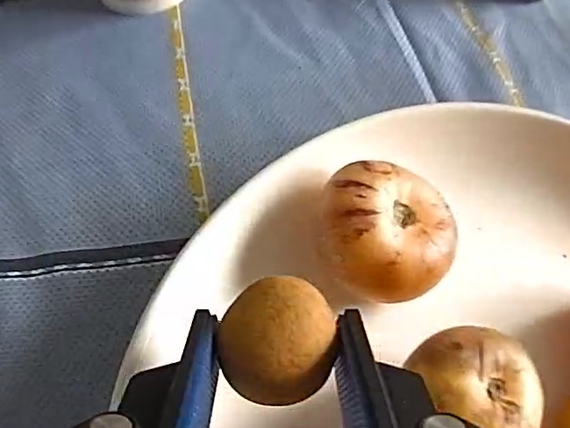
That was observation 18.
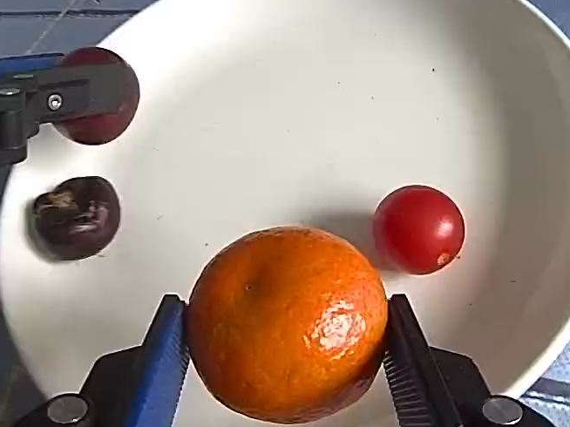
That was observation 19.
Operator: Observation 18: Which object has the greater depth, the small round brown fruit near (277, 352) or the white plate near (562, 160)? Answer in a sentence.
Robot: The more distant is the white plate.
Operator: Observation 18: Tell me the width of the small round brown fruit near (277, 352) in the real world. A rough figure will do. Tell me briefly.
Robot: About 25 millimeters, judging by the image.
